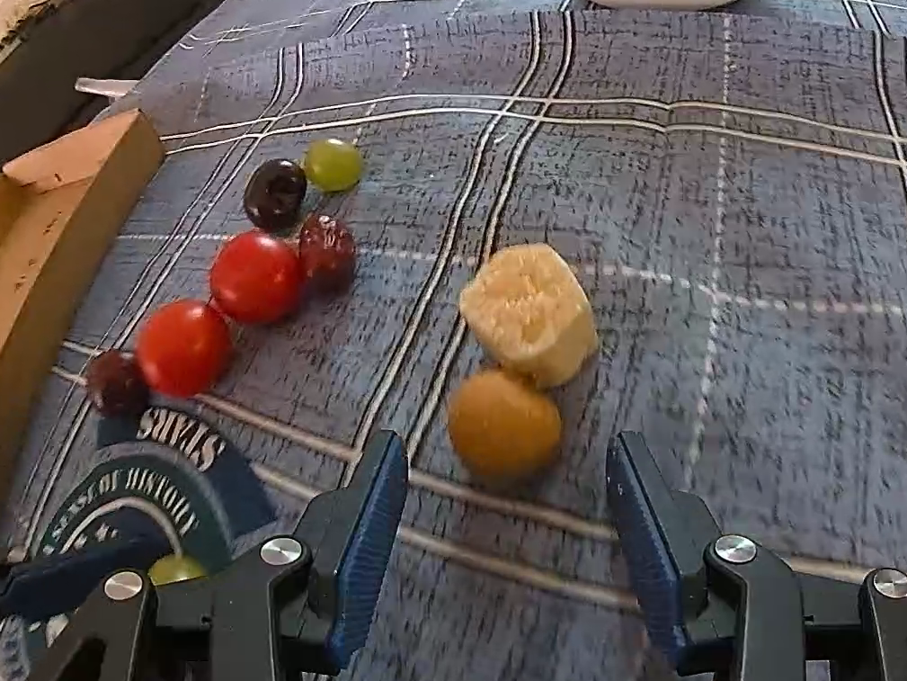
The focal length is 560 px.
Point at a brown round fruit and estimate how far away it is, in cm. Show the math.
Position in the image: (506, 428)
Endpoints: (472, 375), (533, 474)
Span in pixels = √((533 − 472)² + (474 − 375)²) = 116 px
True span ≈ 2.7 cm
Depth = focal length × true span / span in pixels = 560 × 2.7 / 116 = 13.0 cm
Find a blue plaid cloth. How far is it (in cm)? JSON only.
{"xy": [815, 205], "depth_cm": 15.5}
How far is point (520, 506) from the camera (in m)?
0.13
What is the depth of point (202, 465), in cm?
15.6
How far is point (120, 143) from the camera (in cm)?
25.6
